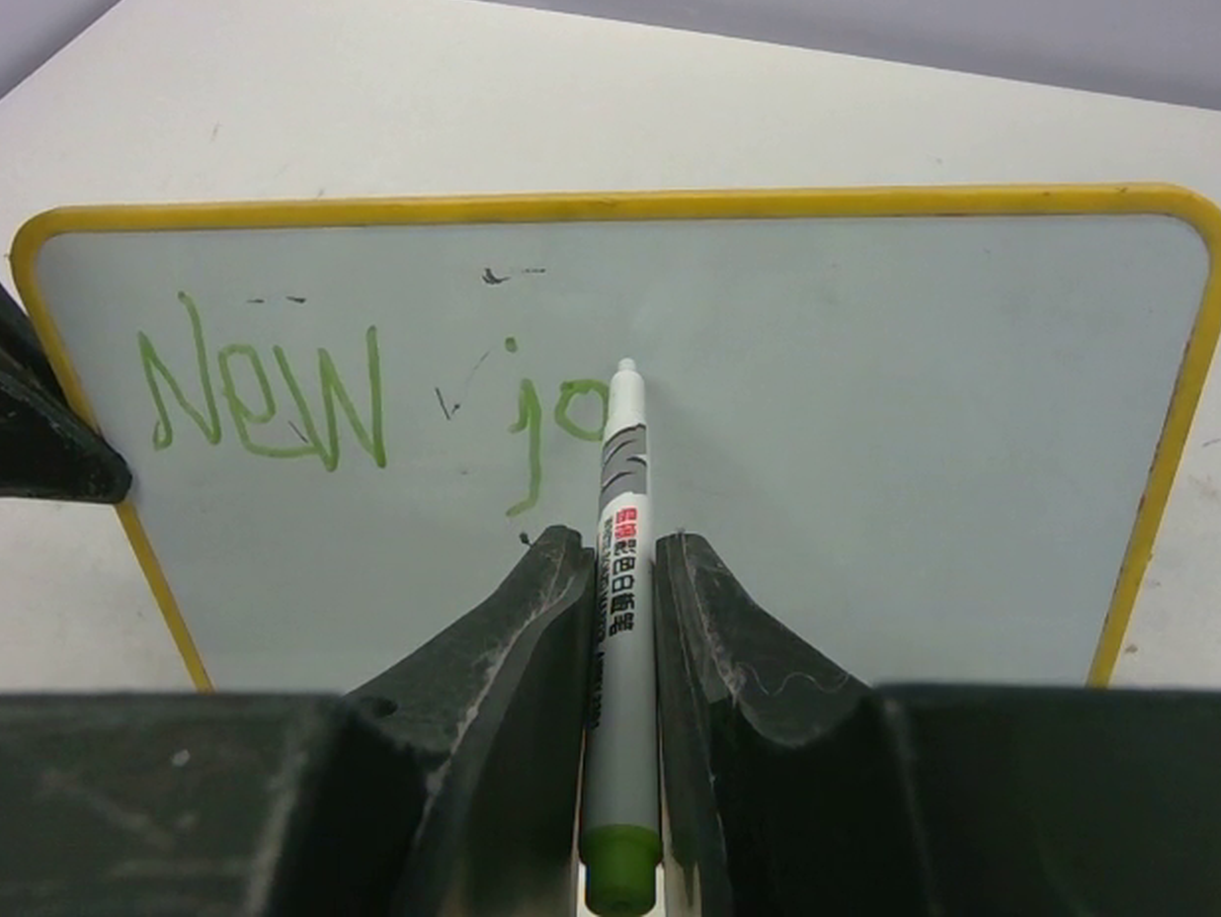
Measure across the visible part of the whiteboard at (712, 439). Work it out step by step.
Actual size ≈ 29.5 cm
Opposite edges: (117, 447), (1184, 433)
Size in pixels = √((1184 − 117)² + (447 − 433)²) = 1067 px
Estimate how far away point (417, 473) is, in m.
0.249
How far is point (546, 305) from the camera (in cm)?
21.8
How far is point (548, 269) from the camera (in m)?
0.213
